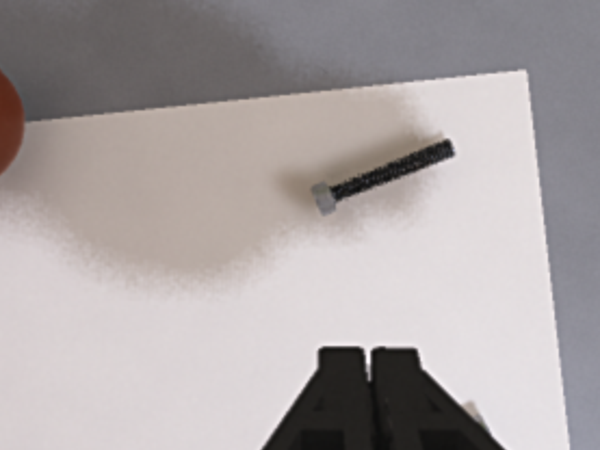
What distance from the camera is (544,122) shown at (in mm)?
194

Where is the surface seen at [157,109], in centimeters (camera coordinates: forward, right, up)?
(19.9, -4.2, 3.4)

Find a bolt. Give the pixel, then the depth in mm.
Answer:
(380,176), 189 mm

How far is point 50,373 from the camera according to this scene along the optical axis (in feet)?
0.67

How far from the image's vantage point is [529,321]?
19.6 cm

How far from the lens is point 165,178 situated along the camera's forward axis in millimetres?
200

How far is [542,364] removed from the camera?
0.20 m

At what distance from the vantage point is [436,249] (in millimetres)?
196

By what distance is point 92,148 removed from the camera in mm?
200

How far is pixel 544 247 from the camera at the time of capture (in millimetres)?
195
